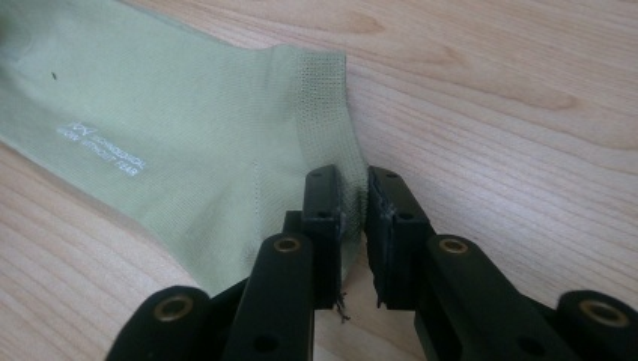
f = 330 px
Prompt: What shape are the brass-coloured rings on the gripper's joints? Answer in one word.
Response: Round

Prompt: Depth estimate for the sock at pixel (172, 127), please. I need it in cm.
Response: approx. 12.1cm

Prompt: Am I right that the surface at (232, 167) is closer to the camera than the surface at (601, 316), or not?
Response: no

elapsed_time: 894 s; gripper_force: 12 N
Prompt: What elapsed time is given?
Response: 894 s

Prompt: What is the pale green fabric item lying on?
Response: It is lying on a surface with a wood-grain pattern.

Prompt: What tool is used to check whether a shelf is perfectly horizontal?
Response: A spirit level

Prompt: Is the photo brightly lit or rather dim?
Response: Rather dim

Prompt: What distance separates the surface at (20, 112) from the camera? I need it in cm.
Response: approx. 13.3cm

